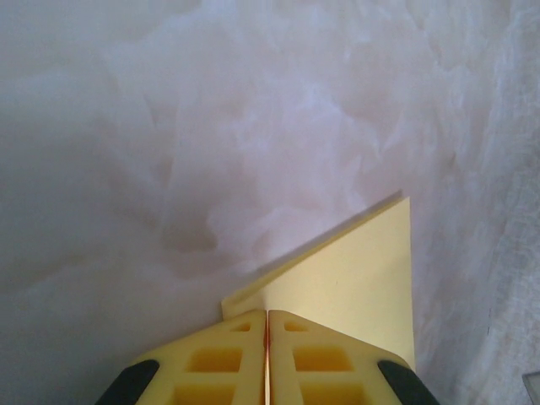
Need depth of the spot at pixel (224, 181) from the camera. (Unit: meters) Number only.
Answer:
0.085
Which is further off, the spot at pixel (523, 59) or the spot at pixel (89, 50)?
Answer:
spot at pixel (523, 59)
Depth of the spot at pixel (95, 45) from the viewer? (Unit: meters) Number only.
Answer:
0.063
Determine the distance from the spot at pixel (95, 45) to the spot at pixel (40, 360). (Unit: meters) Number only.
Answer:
0.061
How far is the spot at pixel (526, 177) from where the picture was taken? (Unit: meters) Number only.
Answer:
0.284
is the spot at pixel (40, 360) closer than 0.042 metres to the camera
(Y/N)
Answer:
N
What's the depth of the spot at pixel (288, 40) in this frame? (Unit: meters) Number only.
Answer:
0.094
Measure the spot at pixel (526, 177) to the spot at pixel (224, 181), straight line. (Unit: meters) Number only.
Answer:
0.311
